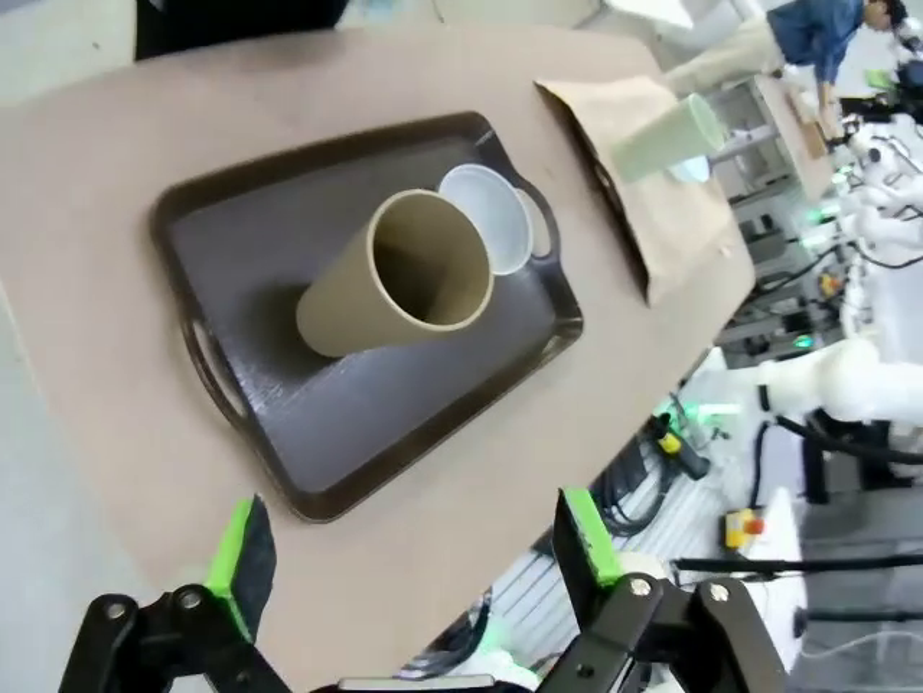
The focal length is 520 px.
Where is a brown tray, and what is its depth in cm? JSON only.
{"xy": [245, 234], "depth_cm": 40.0}
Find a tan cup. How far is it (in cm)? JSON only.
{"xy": [411, 280], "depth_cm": 38.1}
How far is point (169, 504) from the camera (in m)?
0.331
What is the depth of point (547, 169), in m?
0.642
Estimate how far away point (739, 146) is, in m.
2.026
